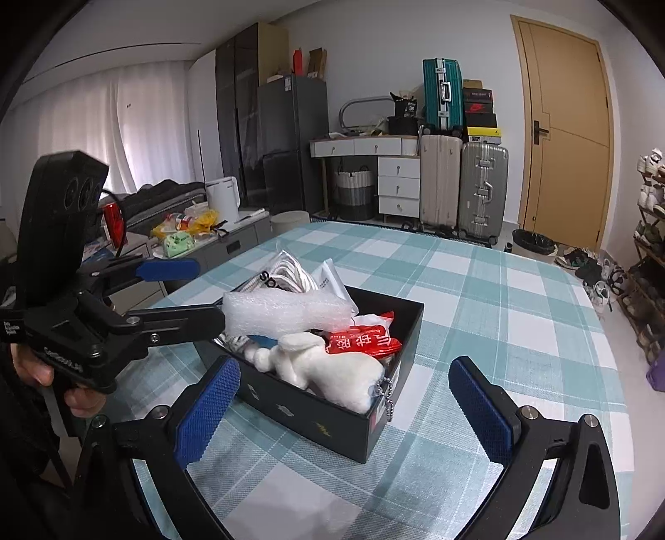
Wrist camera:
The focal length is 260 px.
Operator: Which is closer to where the photo was taken from, the red packet at (365,343) or the surface at (483,121)?
Robot: The red packet at (365,343).
Operator: How far are the red packet at (365,343) and the white bubble wrap roll at (286,310) from each other? Roughly is fine.
Robot: 58 millimeters.
Operator: What is the depth value of the surface at (533,364)? Roughly is fine.
Robot: 231 millimeters.
Operator: Check whether the surface at (382,422) lies at a greater depth than the surface at (350,443). Return a boolean.
Robot: True
Operator: Depth of the surface at (296,269) minus depth of the surface at (281,414)? Roughly is fine.
Robot: 42 millimeters.
Operator: For the white bubble wrap roll at (286,310) and the surface at (376,87), which is farther from the camera?
Robot: The surface at (376,87).
